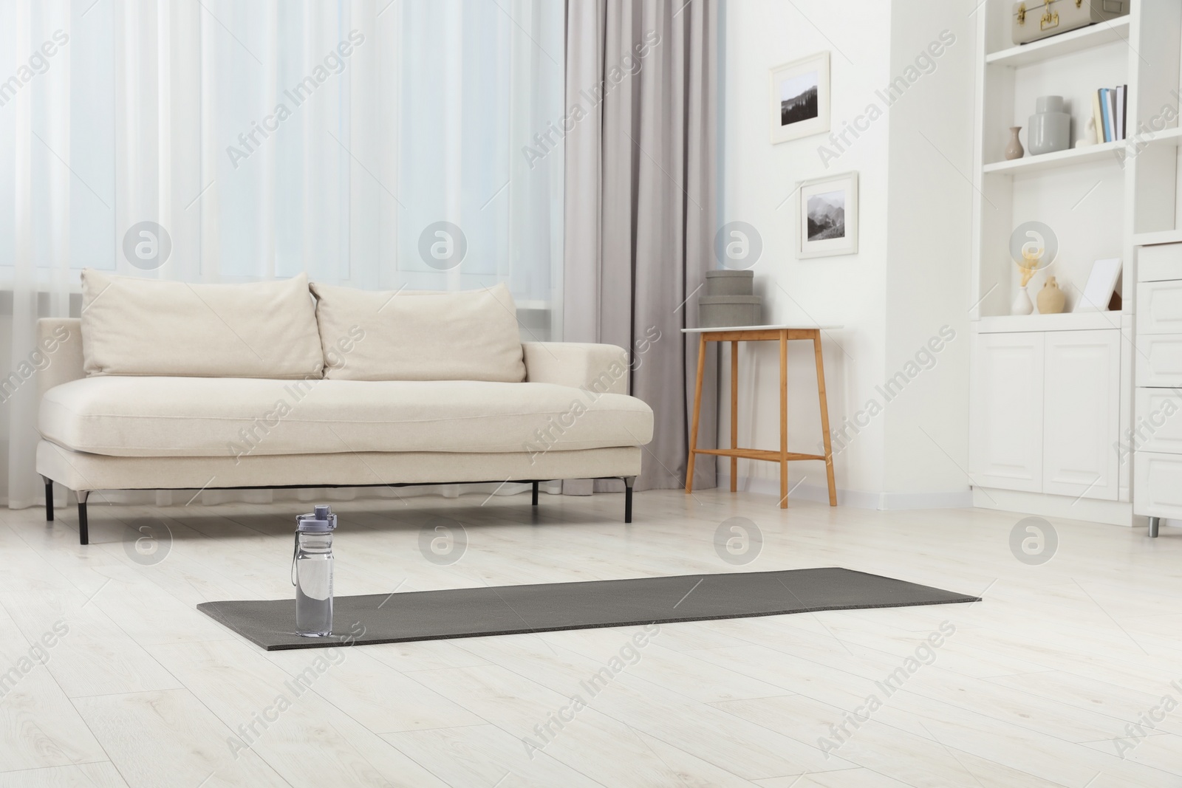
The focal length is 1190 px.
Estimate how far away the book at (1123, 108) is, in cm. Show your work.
Edges: (1123, 84), (1121, 138)
Physical size ≈ 18.8 cm
Apparent size = √((1123 − 1121)² + (138 − 84)²) = 54 px
Depth = focal length × physical size ÷ apparent size = 1190 × 18.8 ÷ 54 = 414.3 cm
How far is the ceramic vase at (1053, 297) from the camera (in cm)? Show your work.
Edges: (1051, 275), (1051, 313)
Physical size ≈ 14.1 cm
Apparent size = 313 − 275 = 38 px
Depth = focal length × physical size ÷ apparent size = 1190 × 14.1 ÷ 38 = 441.6 cm
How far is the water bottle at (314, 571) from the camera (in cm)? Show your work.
Edges: (316, 505), (311, 636)
Physical size ≈ 22.9 cm
Apparent size = √((316 − 311)² + (636 − 505)²) = 131 px
Depth = focal length × physical size ÷ apparent size = 1190 × 22.9 ÷ 131 = 208.0 cm
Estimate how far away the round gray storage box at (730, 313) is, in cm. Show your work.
Edges: (699, 311), (762, 309)
Physical size ≈ 26.2 cm
Apparent size = √((762 − 699)² + (311 − 309)²) = 63 px
Depth = focal length × physical size ÷ apparent size = 1190 × 26.2 ÷ 63 = 494.9 cm
